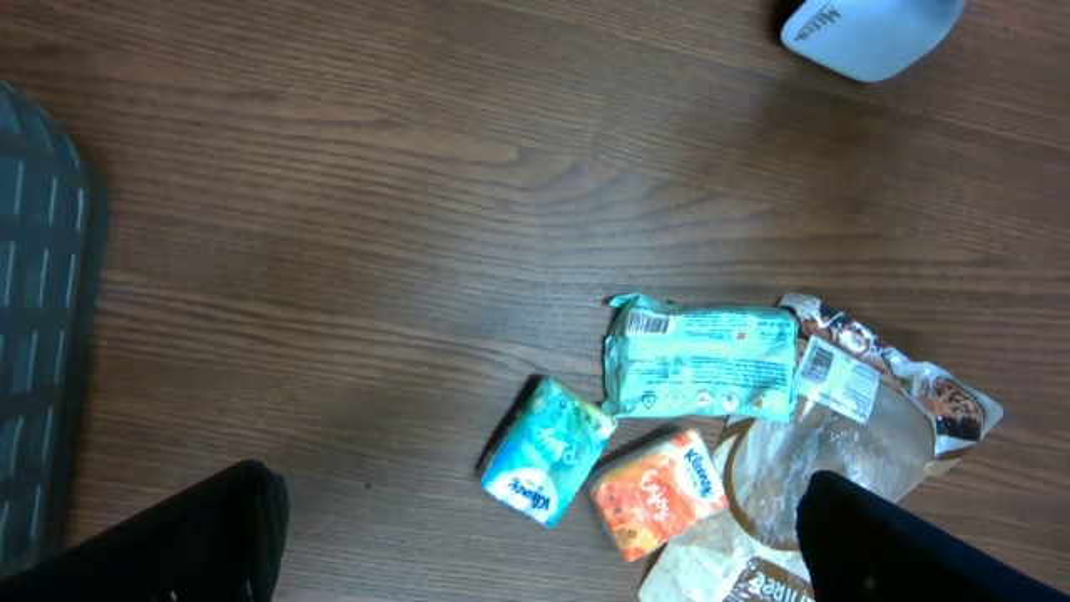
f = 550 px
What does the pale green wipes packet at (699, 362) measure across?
My estimate is 6.5 cm.
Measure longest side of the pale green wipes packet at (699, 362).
I'd say 11.5 cm.
